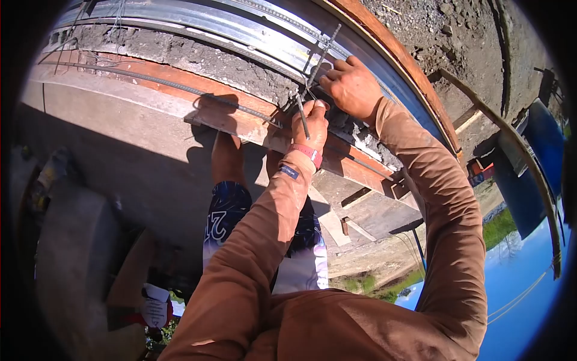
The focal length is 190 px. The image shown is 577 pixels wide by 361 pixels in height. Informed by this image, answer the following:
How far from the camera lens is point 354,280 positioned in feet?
22.804

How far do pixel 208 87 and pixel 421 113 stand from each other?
0.602m

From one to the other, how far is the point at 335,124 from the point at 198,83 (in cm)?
35.3

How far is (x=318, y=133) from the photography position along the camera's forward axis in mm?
327

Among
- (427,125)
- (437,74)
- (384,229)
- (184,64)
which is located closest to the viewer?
(184,64)

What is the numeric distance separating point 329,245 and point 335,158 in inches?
83.14

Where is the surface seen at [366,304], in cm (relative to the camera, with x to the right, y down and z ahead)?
(9.5, 15.9, 18.7)

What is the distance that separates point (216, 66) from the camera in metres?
0.317

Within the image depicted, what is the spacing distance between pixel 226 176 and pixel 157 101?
28.1 cm

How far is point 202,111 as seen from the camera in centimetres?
38.2

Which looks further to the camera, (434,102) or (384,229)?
(384,229)

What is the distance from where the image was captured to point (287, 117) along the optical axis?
0.423 m

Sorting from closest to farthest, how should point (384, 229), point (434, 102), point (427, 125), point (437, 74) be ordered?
point (434, 102)
point (427, 125)
point (437, 74)
point (384, 229)

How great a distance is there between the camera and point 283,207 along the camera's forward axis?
30.5 centimetres

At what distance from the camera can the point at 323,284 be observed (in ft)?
1.521

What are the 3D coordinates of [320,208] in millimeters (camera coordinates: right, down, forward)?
(241, 237, 1612)

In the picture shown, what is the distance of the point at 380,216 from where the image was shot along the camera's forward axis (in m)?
1.905

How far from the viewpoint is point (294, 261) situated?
1.562 feet

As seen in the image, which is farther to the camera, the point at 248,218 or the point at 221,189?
the point at 221,189

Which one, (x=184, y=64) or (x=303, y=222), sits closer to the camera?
(x=184, y=64)

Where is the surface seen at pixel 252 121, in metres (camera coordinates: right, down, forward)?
(-0.102, -0.154, 0.456)

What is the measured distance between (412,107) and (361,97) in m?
0.294

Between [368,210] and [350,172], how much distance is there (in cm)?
137.5
